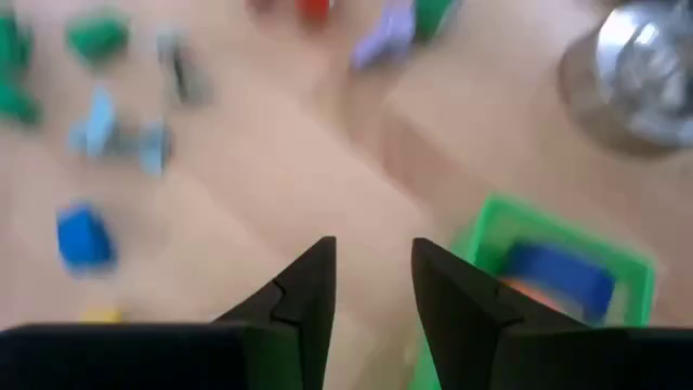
In tool terms, how much left/right and up/down until the tool tip points at the green basket at pixel column 563, row 270? No need to be exact. Answer in a sentence. -> I'd say 114 mm to the right and 54 mm down.
Advance the TCP 40 mm along its approach direction: would it remain short of the green basket at pixel column 563, row 270? -> yes
